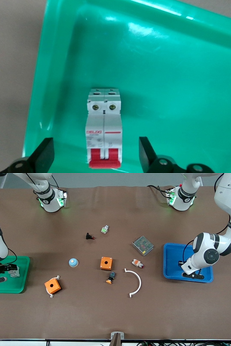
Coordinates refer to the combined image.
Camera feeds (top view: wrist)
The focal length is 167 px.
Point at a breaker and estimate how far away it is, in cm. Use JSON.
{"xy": [103, 128], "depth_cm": 16.1}
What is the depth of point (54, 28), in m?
0.167
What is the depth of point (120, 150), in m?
0.165
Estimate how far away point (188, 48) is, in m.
0.197
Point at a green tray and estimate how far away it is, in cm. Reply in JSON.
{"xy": [183, 85], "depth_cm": 21.1}
